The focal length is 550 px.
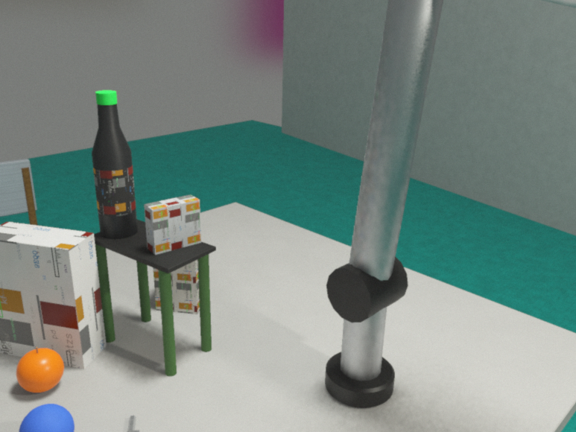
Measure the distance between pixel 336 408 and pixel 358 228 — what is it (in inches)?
10.97

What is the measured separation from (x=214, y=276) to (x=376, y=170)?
59.9 centimetres

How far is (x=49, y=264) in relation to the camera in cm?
83.1

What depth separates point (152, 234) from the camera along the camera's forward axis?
2.730ft

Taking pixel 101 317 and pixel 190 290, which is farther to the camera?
pixel 190 290

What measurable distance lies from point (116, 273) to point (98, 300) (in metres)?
0.297

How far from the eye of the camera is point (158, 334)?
988mm

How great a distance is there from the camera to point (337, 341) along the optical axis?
0.979 m

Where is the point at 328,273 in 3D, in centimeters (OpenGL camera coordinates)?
(9.1, -12.8, -122.3)

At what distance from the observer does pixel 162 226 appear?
0.832m

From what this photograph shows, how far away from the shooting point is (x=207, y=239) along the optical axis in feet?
4.533

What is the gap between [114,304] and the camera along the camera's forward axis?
108.0 centimetres

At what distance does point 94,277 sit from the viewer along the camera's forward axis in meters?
0.888

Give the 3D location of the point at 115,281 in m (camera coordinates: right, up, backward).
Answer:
(-0.365, -0.138, -1.168)

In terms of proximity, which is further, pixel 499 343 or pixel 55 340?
pixel 499 343

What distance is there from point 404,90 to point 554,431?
0.535 meters

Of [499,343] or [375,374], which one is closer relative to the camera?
[375,374]
